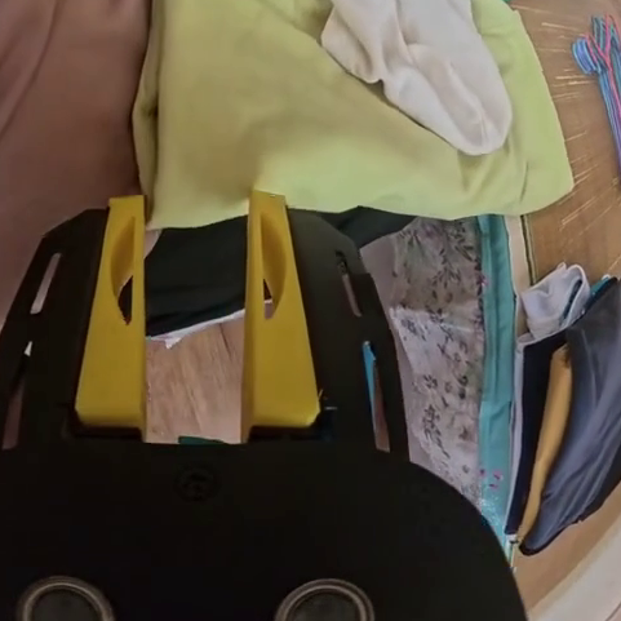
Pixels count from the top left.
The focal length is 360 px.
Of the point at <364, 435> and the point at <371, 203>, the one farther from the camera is the point at <371, 203>.
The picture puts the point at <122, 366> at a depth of 66 millimeters.
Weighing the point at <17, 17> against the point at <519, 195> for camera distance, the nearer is the point at <17, 17>.
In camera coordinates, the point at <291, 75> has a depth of 208 millimeters.
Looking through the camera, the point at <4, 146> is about 101 millimeters away.
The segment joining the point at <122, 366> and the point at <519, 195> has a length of 503 millimeters.
